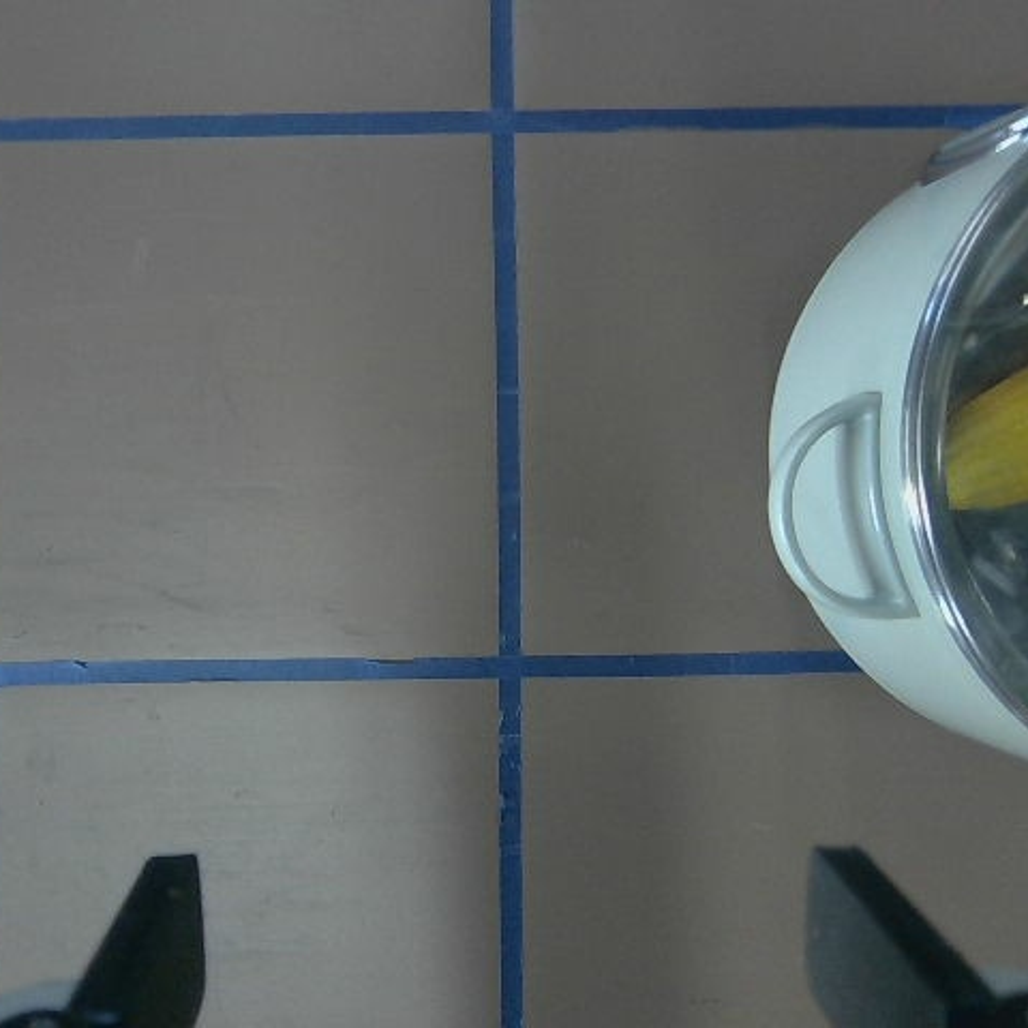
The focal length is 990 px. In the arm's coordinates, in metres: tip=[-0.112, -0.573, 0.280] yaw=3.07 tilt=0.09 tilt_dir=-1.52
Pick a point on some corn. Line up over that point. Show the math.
Corn: at (1024, 440)
Spot straight below the gripper: (455, 635)
Error right in the picture ~ 0.200 m
Error up in the picture ~ 0.080 m
Picture right, in the arm's axes = (cos(yaw), sin(yaw)) = (cos(3.07), sin(3.07)) = (-0.997, 0.072)
Picture up, in the arm's axes = (-sin(yaw), cos(yaw)) = (-0.072, -0.997)
Move = error right * picture right + error up * picture up = 0.200 * (-0.997, 0.072) + 0.080 * (-0.072, -0.997) = (-0.205, -0.065) m
Goal = tip + move = (-0.112, -0.573) + (-0.205, -0.065) = (-0.317, -0.638) m
Length of the move = sqrt((-0.205)**2 + (-0.065)**2) = 0.215 m
Lined up to begin with (within 0.02 m)? 0.215 >= 0.02, so no
